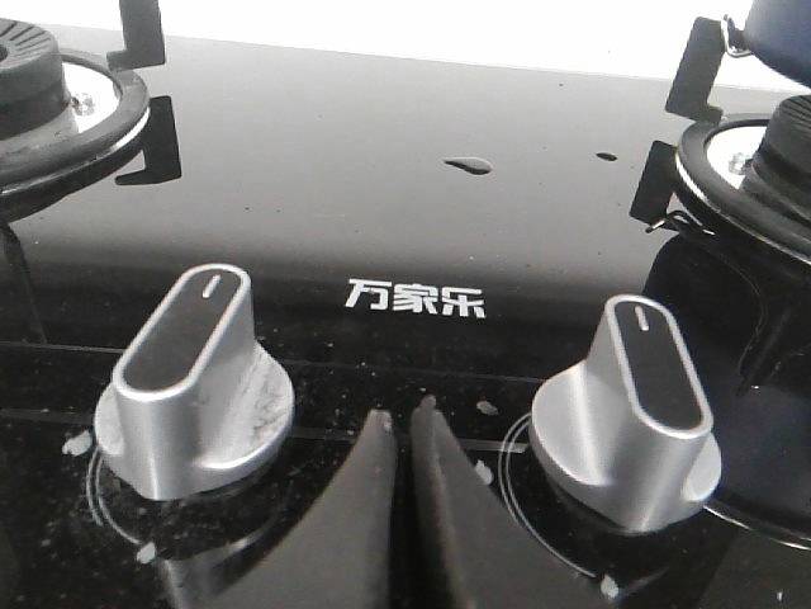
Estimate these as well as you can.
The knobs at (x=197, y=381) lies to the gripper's left.
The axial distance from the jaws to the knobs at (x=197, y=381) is 1.1 centimeters.
